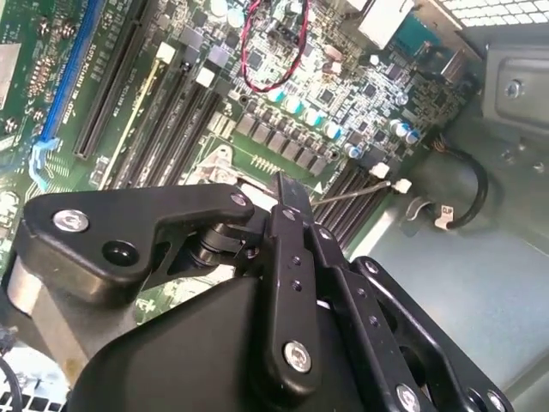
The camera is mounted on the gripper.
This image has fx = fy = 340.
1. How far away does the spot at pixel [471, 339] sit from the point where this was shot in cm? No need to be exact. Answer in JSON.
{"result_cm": 16}
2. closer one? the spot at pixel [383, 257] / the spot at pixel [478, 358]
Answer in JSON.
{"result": "spot at pixel [478, 358]"}
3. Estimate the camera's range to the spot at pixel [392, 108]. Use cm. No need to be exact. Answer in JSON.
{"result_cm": 21}
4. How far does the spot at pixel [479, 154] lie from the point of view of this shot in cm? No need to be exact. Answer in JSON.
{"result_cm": 19}
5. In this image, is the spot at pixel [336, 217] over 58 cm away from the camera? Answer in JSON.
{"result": false}
